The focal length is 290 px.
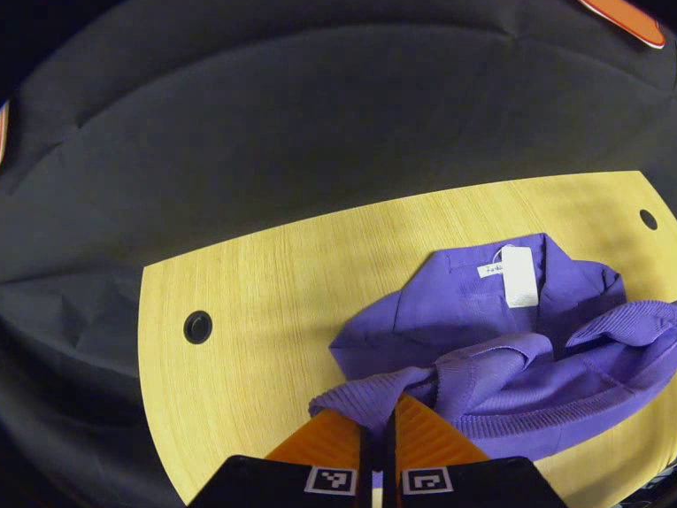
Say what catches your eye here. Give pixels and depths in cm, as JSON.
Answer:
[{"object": "purple sweater", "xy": [480, 329], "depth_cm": 30.2}, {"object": "table", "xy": [250, 286], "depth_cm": 39.7}, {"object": "white tag", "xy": [519, 276], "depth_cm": 32.4}]

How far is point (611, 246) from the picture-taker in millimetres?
315

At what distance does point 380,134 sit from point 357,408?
0.25m

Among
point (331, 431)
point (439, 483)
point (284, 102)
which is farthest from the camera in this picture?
point (284, 102)

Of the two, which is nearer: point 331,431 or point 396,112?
point 331,431

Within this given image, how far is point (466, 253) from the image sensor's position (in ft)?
1.17

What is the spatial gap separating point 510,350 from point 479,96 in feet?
0.80

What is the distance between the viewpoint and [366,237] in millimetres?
403

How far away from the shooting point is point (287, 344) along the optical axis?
0.34m

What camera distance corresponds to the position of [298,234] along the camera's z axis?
0.42 m

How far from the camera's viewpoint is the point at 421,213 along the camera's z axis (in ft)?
1.34

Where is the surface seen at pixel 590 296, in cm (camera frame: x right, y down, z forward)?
(35.6, 6.3, 28.1)

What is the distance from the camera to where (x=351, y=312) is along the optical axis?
34.9cm

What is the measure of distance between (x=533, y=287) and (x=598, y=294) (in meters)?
0.12

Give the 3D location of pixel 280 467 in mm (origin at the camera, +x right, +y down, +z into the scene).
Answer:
(-21, 74, 63)

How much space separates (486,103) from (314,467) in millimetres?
310

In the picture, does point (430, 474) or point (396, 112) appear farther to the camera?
point (396, 112)

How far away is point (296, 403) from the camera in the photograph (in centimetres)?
29.8
